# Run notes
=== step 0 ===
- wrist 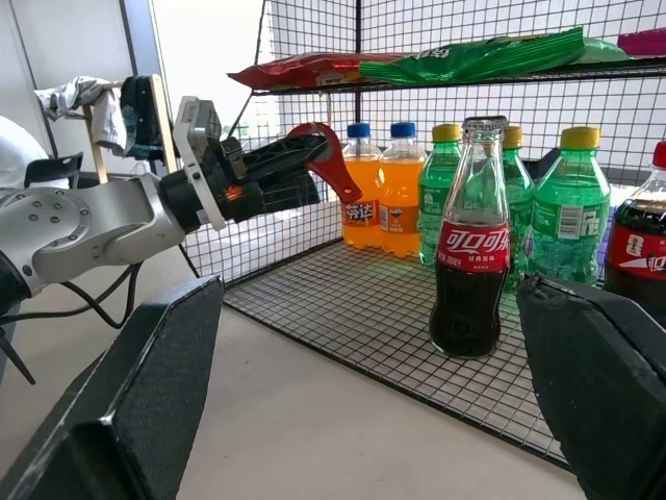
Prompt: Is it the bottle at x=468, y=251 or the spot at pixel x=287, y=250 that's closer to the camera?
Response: The bottle at x=468, y=251 is closer to the camera.

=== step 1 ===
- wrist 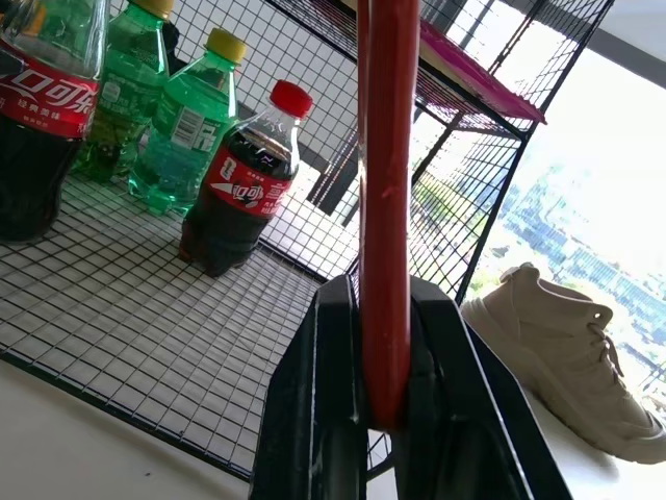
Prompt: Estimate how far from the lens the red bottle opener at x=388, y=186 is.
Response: The red bottle opener at x=388, y=186 sits about 0.060 meters away.

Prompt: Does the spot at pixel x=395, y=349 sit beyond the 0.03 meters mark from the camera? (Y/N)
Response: Y

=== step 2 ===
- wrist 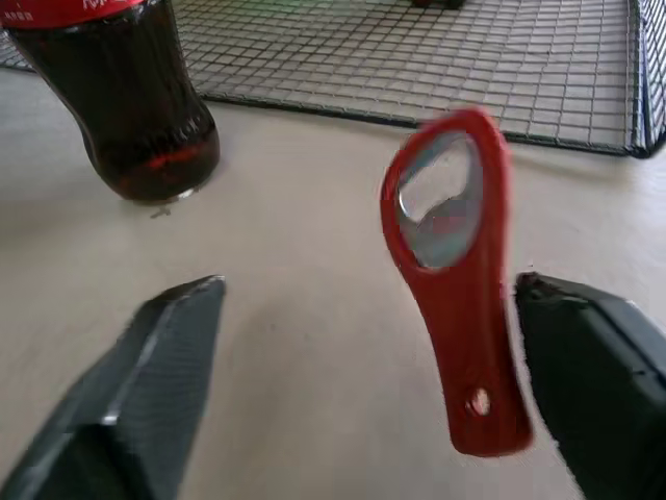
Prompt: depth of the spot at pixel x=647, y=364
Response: It's 0.060 meters away.

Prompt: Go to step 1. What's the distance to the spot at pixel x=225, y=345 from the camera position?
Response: Estimated at 0.268 meters.

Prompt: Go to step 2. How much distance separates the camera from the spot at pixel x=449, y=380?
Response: 0.085 meters.

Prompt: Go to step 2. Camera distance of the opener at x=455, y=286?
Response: 0.087 meters, roughly.

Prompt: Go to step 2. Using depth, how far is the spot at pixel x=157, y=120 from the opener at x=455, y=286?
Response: It comes to 0.140 meters.

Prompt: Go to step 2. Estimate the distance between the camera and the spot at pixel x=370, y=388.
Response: Roughly 0.116 meters from the viewpoint.

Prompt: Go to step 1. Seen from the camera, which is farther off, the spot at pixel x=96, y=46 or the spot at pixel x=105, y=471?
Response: The more distant is the spot at pixel x=96, y=46.

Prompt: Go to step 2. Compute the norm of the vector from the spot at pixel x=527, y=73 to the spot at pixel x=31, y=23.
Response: Just about 0.229 meters.

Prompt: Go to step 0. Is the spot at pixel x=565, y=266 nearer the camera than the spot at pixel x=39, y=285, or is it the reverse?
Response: The spot at pixel x=39, y=285 is in front.

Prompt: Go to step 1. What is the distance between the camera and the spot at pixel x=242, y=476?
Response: Maybe 0.192 meters.

